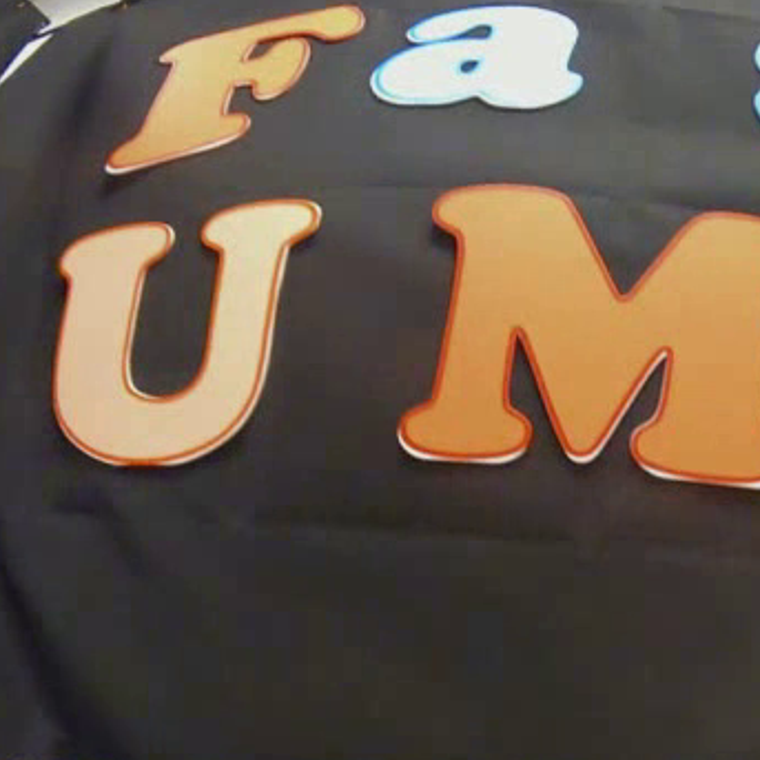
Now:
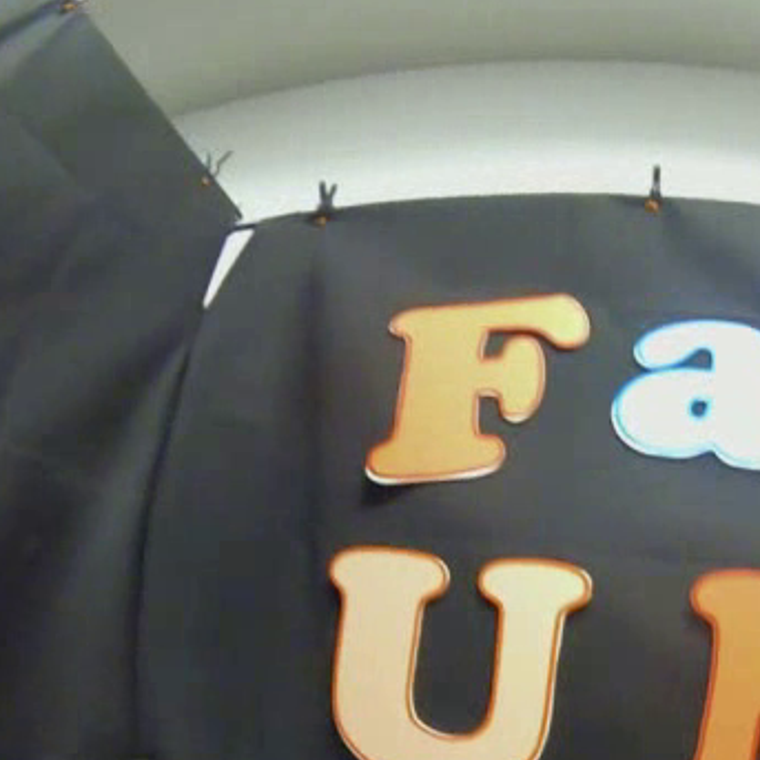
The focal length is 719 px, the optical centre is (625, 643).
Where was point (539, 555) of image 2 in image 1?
[267, 197]
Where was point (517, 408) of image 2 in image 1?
[270, 89]
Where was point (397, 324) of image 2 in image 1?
[168, 54]
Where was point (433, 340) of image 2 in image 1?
[199, 57]
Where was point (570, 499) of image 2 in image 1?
[315, 154]
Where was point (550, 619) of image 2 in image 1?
[273, 253]
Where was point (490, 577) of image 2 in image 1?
[214, 227]
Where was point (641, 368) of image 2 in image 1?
[412, 44]
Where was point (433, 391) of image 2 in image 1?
[188, 93]
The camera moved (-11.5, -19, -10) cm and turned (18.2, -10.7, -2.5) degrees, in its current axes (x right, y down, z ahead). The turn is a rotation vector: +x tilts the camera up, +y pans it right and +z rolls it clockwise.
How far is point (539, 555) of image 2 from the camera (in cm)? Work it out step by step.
In image 1: (267, 197)
Lens distortion: too large to triangulate
Estimated depth ≈ 76.5 cm
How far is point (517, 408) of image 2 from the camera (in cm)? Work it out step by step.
In image 1: (270, 89)
Lens distortion: too large to triangulate
Estimated depth ≈ 80.9 cm
